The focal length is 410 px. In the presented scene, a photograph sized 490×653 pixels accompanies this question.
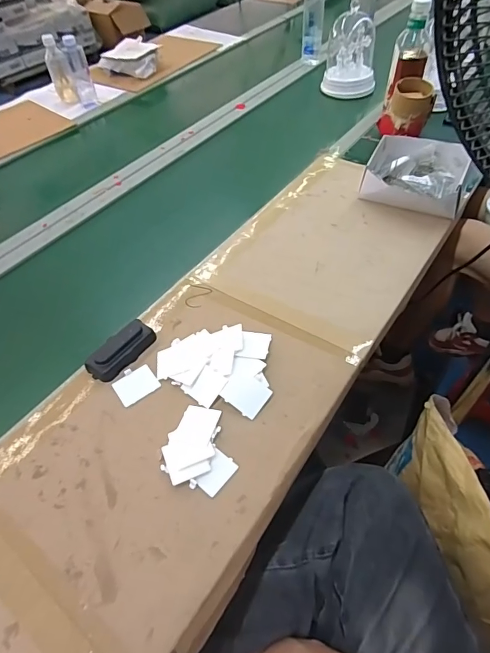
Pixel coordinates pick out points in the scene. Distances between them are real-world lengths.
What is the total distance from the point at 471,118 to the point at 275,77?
1.197 m

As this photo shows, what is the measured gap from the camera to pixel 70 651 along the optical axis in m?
0.391

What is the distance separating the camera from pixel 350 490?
0.536 m

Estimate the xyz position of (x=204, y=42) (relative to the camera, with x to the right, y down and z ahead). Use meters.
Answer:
(-0.157, -1.104, 1.583)

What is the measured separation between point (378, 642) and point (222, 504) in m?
0.227

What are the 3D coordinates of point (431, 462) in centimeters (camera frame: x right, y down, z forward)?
(29.9, 21.9, 65.4)

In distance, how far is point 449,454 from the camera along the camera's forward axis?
0.621 meters

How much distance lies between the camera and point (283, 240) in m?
0.776

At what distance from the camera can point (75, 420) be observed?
21.96 inches

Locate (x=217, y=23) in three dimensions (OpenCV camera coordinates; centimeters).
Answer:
(-13.6, -149.3, 200.6)

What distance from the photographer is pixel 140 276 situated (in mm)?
860

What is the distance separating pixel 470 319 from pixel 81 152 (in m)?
1.300

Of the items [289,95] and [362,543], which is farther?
[289,95]

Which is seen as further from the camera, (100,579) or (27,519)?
(27,519)

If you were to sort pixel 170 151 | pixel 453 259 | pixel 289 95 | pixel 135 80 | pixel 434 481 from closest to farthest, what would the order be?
pixel 434 481 < pixel 453 259 < pixel 170 151 < pixel 289 95 < pixel 135 80

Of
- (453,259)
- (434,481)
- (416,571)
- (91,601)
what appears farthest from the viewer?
(453,259)

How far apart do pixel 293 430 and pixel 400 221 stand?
49.7cm

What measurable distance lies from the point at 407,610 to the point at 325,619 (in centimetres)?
10.7

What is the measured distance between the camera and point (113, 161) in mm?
1341

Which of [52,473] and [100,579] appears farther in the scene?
[52,473]

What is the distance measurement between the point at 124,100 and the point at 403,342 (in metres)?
1.148

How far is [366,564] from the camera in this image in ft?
1.597

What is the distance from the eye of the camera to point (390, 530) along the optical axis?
493 millimetres
